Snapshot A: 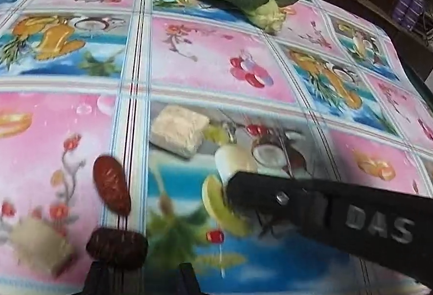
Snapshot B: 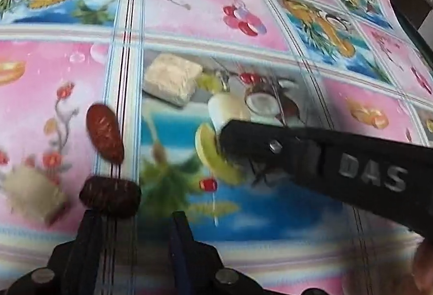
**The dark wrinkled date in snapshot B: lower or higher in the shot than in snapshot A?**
higher

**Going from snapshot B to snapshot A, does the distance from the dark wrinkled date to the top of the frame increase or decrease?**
increase

